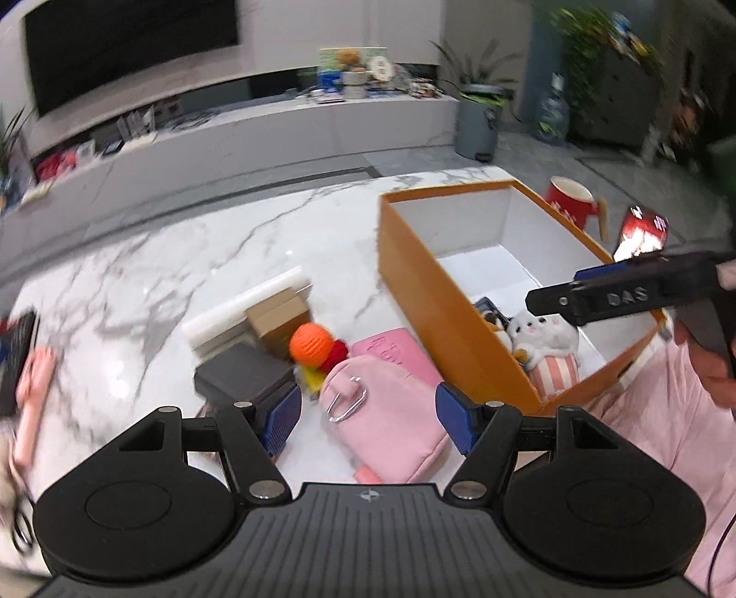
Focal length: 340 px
Question: Is the red mug at [568, 202] farther from the camera than the grey box at [239, 373], or is it the other way around?
Answer: Probably the red mug.

Question: camera to the brown box at [276, 317] distance pls
Report lengths in cm. No need to be exact.
Answer: Somewhere near 34 centimeters.

Question: The orange box at [414, 284] vs the orange ball toy at [311, 343]: is the first one farther from the camera?
Answer: Yes.

